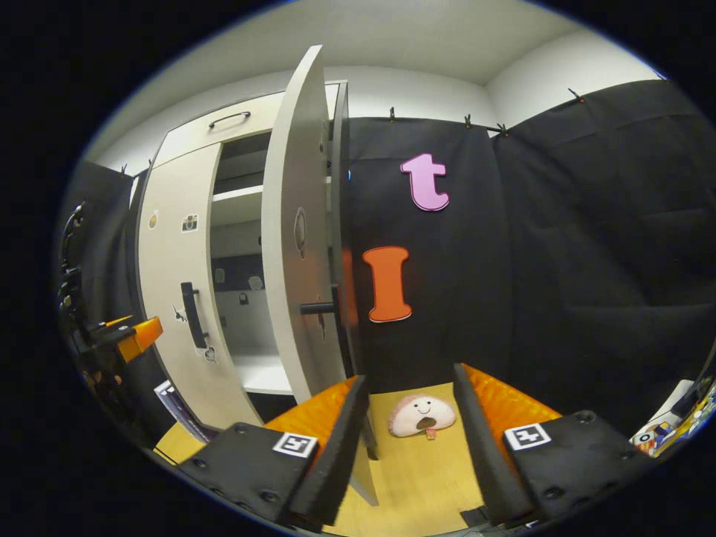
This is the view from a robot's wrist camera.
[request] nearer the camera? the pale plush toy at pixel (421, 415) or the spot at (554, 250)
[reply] the pale plush toy at pixel (421, 415)
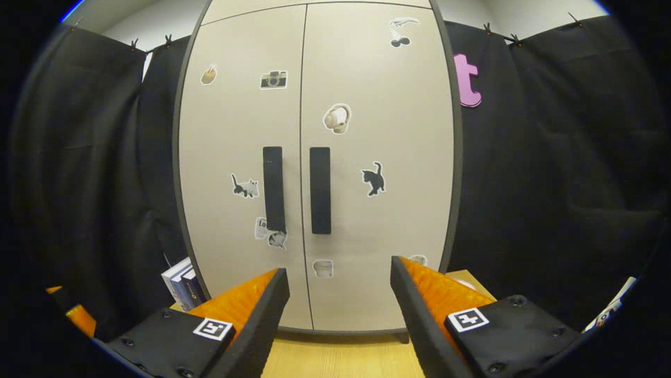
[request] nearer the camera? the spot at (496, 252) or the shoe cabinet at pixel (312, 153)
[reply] the shoe cabinet at pixel (312, 153)
